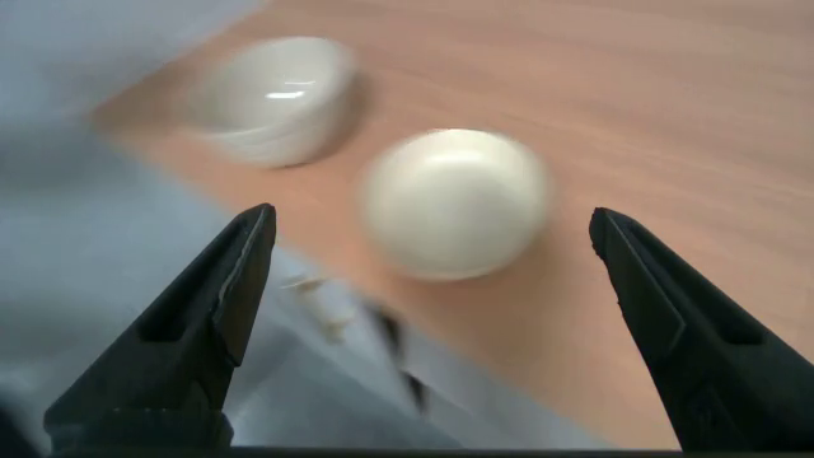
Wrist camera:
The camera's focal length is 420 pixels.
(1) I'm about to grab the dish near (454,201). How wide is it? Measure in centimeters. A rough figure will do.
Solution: 14 centimeters
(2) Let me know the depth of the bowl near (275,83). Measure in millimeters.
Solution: 421 millimeters
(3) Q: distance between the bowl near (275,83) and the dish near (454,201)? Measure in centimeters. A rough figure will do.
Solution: 24 centimeters
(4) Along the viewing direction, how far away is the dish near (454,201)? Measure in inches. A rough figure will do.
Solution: 12 inches
